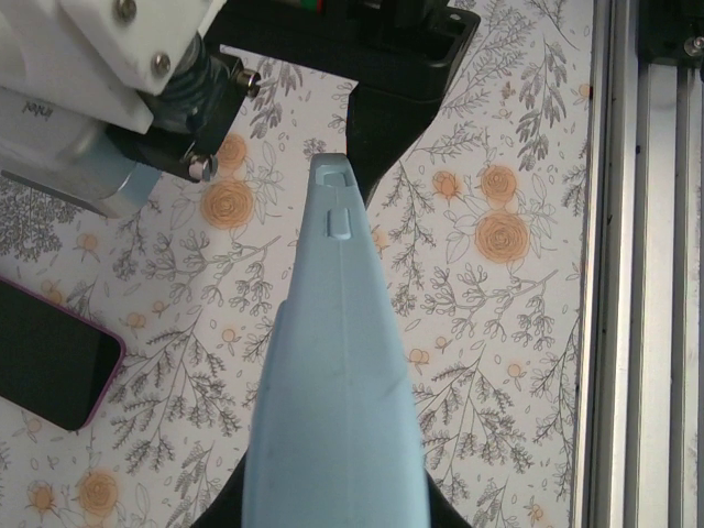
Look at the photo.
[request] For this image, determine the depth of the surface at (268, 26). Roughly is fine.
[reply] 11cm
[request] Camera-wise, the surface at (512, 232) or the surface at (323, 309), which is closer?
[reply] the surface at (323, 309)
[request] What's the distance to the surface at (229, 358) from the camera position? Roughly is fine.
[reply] 33cm
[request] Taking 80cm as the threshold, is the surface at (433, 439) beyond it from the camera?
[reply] no
